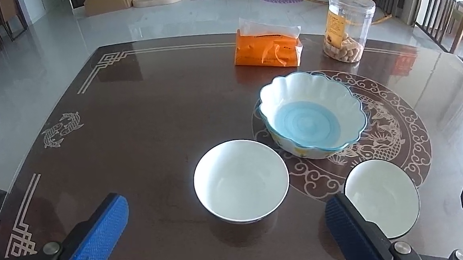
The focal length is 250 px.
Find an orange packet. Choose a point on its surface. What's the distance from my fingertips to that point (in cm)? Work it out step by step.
Where the fingertips would meet: at (224, 190), depth ≈ 13.1 cm
Orange packet: at (269, 49), depth ≈ 51.0 cm
Ahead = object depth − fingertip depth = 51.0 − 13.1 = 37.9 cm
Right of the fingertips ≈ 9.7 cm
Down from the fingertips ≈ -20.2 cm
Total distance = √(ahead² + right² + down²) = √(37.9² + 9.7² + (-20.2)²) = 44.0 cm
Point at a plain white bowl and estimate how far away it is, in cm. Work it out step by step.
Position in the image: (240, 180)
Opposite edges: (217, 145), (265, 215)
Size in the image = √((265 − 217)² + (215 − 145)²) = 85 px
Physical size ≈ 10.8 cm
Depth = focal length × physical size ÷ size in the image = 250 × 10.8 ÷ 85 = 31.8 cm
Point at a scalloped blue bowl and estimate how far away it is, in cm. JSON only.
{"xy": [313, 117], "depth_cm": 40.6}
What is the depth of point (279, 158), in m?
0.30
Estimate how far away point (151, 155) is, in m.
0.39
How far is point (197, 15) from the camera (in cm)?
206.8
